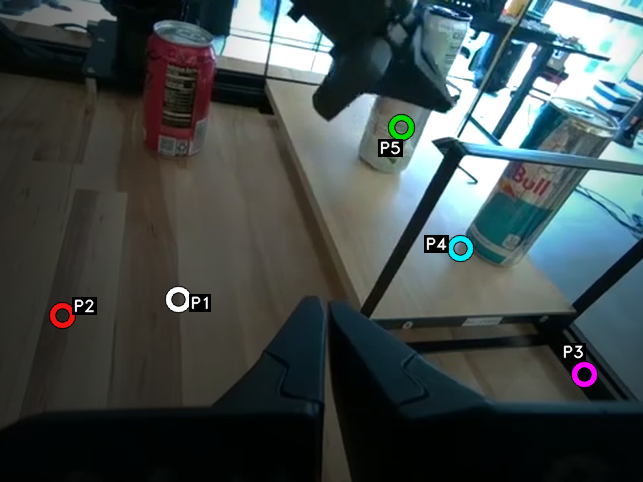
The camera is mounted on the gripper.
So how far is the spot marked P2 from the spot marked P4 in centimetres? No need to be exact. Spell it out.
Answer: thirty-two centimetres
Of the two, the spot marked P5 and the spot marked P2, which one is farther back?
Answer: the spot marked P5
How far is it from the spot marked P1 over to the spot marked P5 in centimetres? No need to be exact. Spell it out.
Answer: twenty-six centimetres
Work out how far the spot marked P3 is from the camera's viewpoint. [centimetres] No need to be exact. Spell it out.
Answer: thirty-seven centimetres
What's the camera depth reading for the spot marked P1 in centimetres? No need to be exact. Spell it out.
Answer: thirty-two centimetres
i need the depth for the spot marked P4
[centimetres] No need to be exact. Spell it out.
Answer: thirty-nine centimetres
